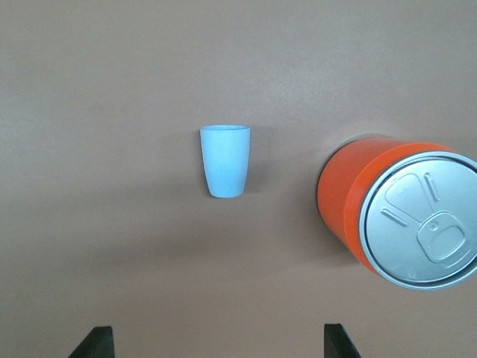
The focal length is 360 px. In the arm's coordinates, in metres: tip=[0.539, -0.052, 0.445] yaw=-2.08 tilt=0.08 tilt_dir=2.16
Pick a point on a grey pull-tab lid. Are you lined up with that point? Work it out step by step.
Grey pull-tab lid: pixel (407, 212)
Going straight down, the gripper lands at: (243, 189)
Gap right in the image ~ 0.189 m
Gap up in the image ~ -0.002 m
Image right, in the arm's axes = (cos(yaw), sin(yaw)) = (cos(-2.08), sin(-2.08)) = (-0.487, -0.873)
Image up, in the arm's axes = (-sin(yaw), cos(yaw)) = (0.873, -0.487)
Move = gap right * image right + gap up * image up = 0.189 * (-0.487, -0.873) + (-0.002) * (0.873, -0.487) = (-0.094, -0.164) m
Goal = tip + move = (0.539, -0.052) + (-0.094, -0.164) = (0.445, -0.216) m
Distance to move = sqrt((-0.094)**2 + (-0.164)**2) = 0.189 m
Lined up (within 0.02 m)? 0.189 >= 0.02, so no
